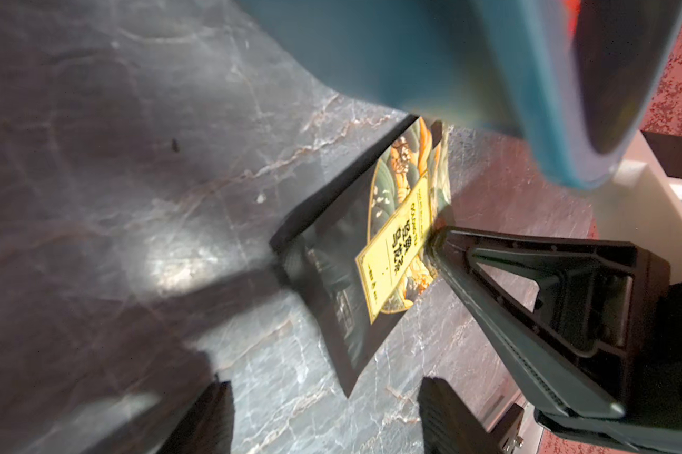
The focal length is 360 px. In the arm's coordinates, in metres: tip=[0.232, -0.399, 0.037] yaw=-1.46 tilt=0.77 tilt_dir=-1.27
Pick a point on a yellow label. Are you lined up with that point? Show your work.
Yellow label: pixel (389, 252)
Going straight down, the gripper lands at: (275, 349)
Error right in the picture ≈ 0.052 m
Error up in the picture ≈ 0.014 m
Picture right, in the arm's axes = (cos(yaw), sin(yaw)) = (cos(-1.46), sin(-1.46)) = (0.111, -0.994)
Picture up, in the arm's axes = (-sin(yaw), cos(yaw)) = (0.994, 0.111)
Move = error right × picture right + error up × picture up = 0.052 × (0.111, -0.994) + 0.014 × (0.994, 0.111) = (0.020, -0.050) m
Goal = tip + move = (0.232, -0.399) + (0.020, -0.050) = (0.252, -0.449) m
Length of the move = √(0.020² + (-0.050)²) = 0.054 m
Lined up (within 0.02 m)? 0.054 ≥ 0.02, so no
